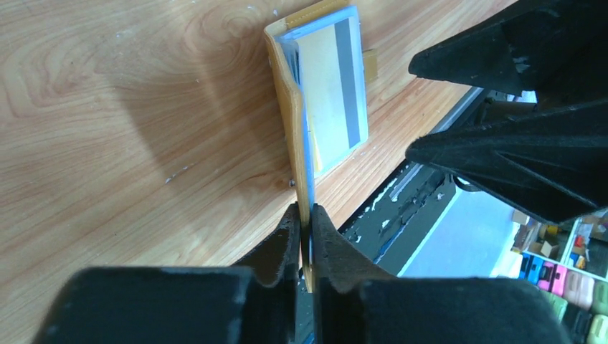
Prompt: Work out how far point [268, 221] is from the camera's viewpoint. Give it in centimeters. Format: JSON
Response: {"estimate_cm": 20.1}

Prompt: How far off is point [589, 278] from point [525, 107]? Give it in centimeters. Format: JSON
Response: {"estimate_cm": 430.6}

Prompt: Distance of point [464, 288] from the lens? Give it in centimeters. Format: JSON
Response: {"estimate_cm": 3.3}

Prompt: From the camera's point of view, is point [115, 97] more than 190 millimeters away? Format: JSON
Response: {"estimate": false}

